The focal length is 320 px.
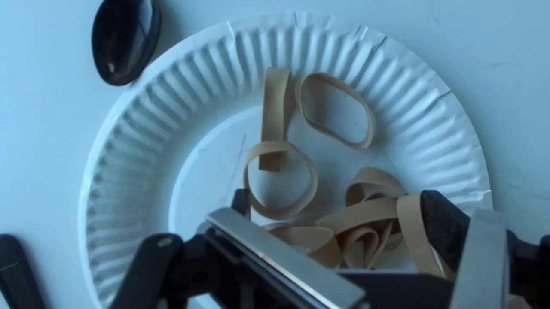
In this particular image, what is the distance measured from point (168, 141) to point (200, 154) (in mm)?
19

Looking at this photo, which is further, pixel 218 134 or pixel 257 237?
pixel 218 134

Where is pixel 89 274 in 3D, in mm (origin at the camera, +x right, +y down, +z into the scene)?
(-101, 64, 171)

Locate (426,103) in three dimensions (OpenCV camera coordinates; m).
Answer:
(0.083, -0.029, 0.173)

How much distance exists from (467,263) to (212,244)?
3.06 inches

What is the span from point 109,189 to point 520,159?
23.8cm

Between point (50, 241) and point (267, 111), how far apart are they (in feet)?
0.483

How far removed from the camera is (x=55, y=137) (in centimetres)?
18.0

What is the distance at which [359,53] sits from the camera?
0.170 metres

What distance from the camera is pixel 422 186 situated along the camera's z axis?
0.185m

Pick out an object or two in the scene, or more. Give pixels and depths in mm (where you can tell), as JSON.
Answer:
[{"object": "white plate", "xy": [206, 180], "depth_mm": 183}, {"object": "rubber bands", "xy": [365, 214]}, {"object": "spoon", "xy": [124, 40], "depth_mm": 166}]

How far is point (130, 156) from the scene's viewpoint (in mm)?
173

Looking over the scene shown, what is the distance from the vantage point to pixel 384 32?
0.592ft

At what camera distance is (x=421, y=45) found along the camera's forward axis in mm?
182

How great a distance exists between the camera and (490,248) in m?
0.099

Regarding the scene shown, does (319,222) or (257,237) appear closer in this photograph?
(257,237)

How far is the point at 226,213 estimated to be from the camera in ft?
0.392
